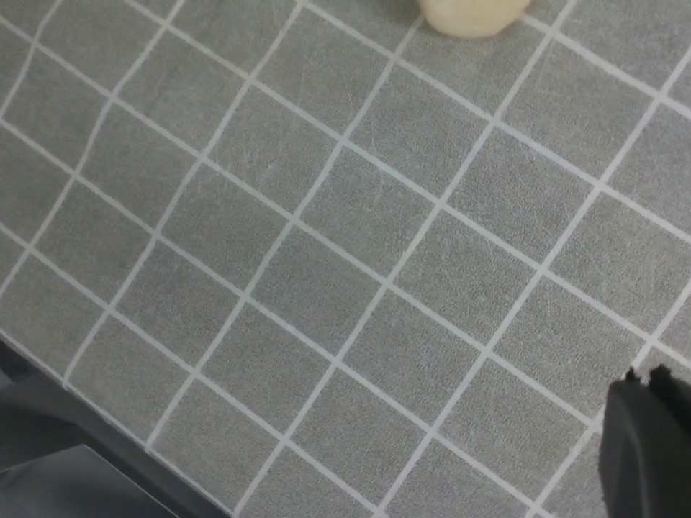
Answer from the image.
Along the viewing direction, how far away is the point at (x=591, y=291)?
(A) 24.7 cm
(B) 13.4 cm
(A)
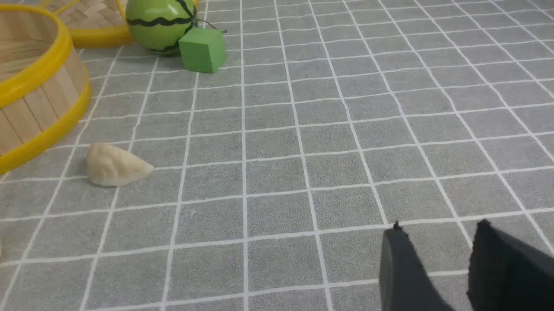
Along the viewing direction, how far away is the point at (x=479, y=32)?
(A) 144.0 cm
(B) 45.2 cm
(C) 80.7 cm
(B)
